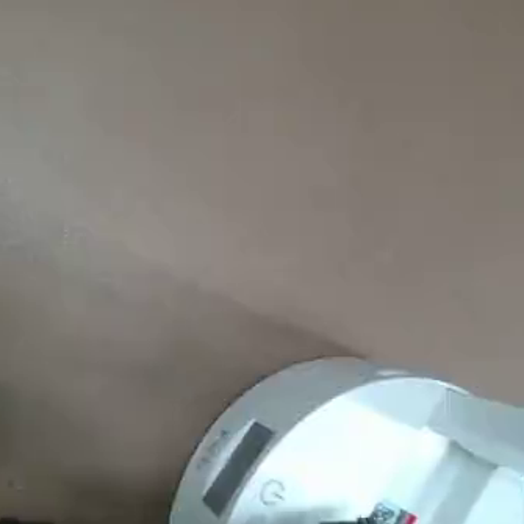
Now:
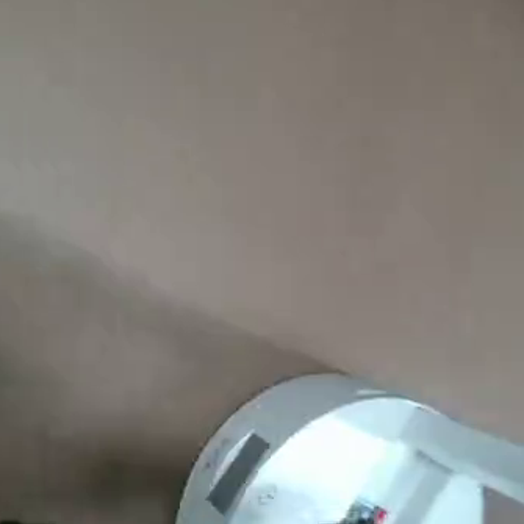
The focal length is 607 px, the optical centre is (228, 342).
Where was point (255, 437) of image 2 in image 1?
[258, 425]
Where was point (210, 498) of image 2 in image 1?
[206, 498]
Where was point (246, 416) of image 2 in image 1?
[248, 404]
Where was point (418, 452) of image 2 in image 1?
[452, 444]
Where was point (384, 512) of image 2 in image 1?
[413, 518]
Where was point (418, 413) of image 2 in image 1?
[449, 396]
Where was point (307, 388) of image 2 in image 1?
[319, 371]
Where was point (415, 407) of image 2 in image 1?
[444, 388]
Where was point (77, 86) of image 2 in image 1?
[44, 17]
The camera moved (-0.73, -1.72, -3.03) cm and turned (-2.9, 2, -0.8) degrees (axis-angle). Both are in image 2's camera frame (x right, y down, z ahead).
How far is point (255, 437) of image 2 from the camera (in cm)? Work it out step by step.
Match in image 1: (258, 425)
Lens distortion: small
Without the rotation = (258, 425) rotated by (2.9, -2, 0.8) degrees = (236, 394)
Parallax in y = 394 - 437 = -43 px
Pixels from centre = 394 - 342 = 52 px
Depth = (focal length · move down - pixels from centre · move ahead) / parallax = (607 · (-1.72) - 52 · (-3.03)) / (-43) = (-1044.04 - (-157.56)) / (-43) = -886.48 / (-43) = 20.6 cm
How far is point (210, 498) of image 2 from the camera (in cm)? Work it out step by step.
Match in image 1: (206, 498)
Lens distortion: small
Without the rotation = (206, 498) rotated by (2.9, -2, 0.8) degrees = (183, 465)
Parallax in y = 465 - 498 = -33 px
Pixels from centre = 465 - 342 = 123 px
Depth = (focal length · move down - pixels from centre · move ahead) / parallax = (607 · (-1.72) - 123 · (-3.03)) / (-33) = (-1044.04 - (-372.69)) / (-33) = -671.35 / (-33) = 20.3 cm
